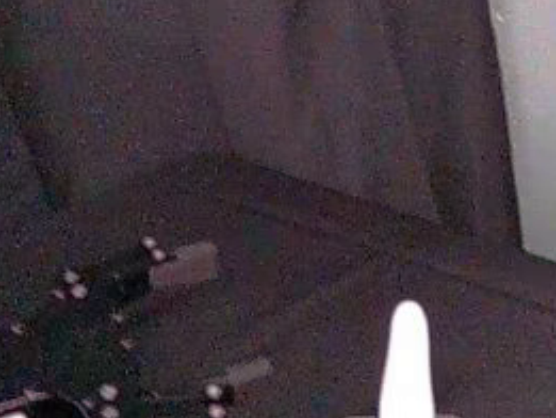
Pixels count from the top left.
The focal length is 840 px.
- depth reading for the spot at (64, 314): 39.5 cm
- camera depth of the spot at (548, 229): 96.8 cm
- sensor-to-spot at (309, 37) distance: 88.1 cm
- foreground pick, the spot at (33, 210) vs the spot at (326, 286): the spot at (326, 286)
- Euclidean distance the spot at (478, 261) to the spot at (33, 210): 45.8 cm
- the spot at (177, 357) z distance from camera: 57.4 cm
